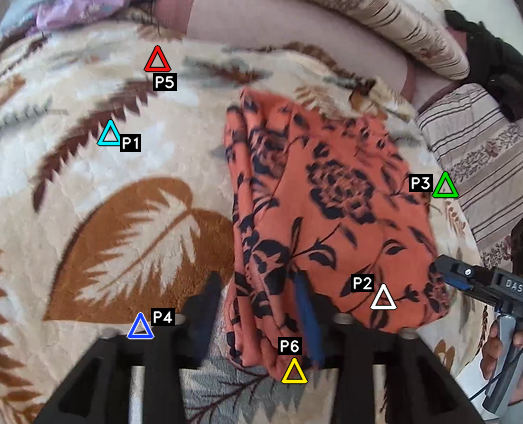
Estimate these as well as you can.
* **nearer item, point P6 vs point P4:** Point P6.
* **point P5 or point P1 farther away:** Point P5.
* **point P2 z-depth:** 143 mm.
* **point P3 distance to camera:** 437 mm.
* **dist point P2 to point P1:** 279 mm.
